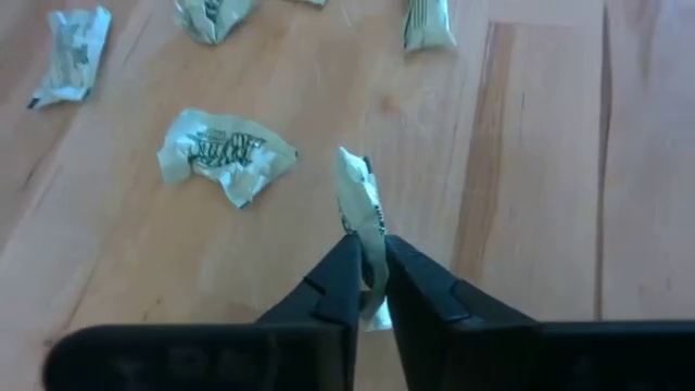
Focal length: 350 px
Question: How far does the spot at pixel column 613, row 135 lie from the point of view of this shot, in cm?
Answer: 12.4 cm

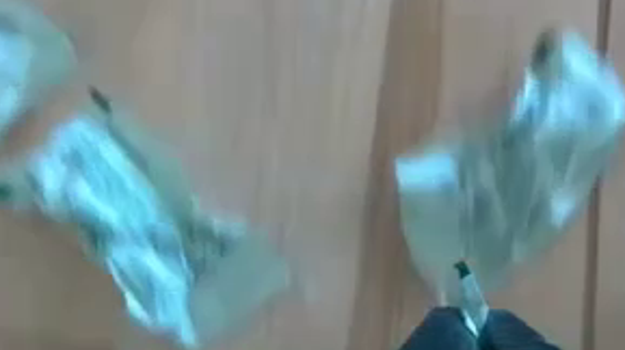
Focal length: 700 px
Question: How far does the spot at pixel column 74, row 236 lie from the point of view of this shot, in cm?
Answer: 13.7 cm

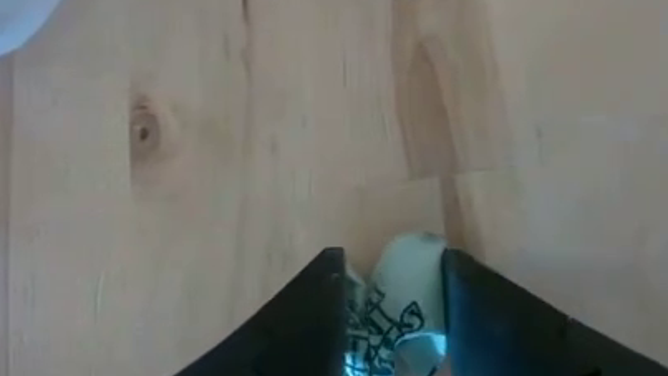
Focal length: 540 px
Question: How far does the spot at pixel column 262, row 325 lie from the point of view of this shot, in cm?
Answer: 7.2 cm

